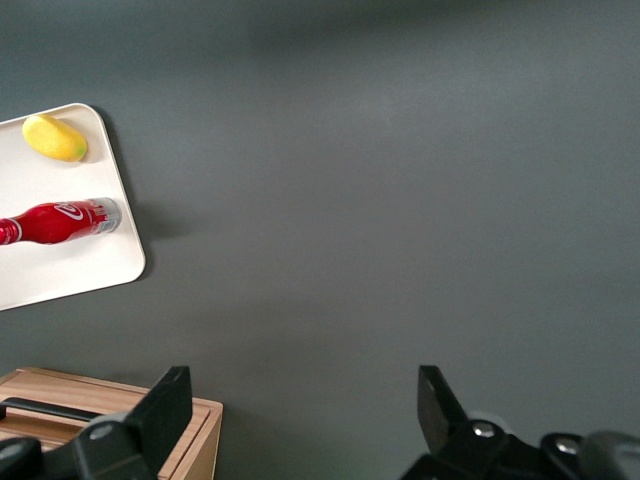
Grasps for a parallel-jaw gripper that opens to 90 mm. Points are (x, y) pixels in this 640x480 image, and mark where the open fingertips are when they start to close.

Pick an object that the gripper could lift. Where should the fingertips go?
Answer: [[51, 160], [72, 119]]

